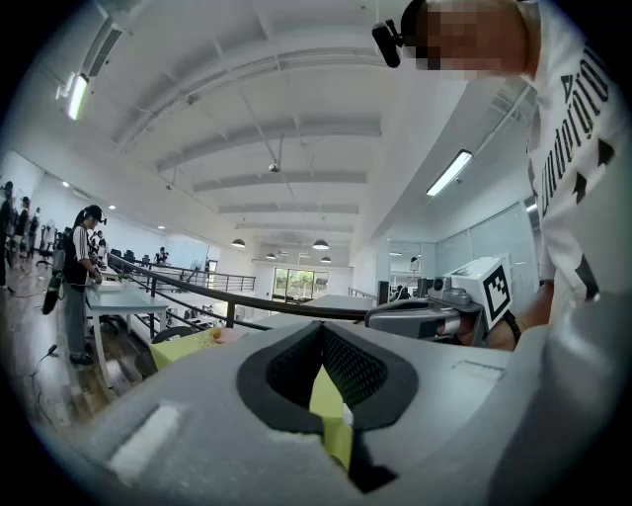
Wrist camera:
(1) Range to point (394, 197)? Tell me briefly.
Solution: About 1.69 m from the camera.
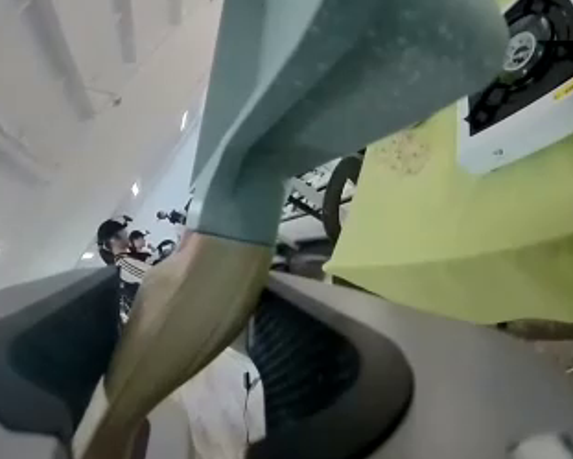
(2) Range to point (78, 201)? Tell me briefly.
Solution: About 3.64 m from the camera.
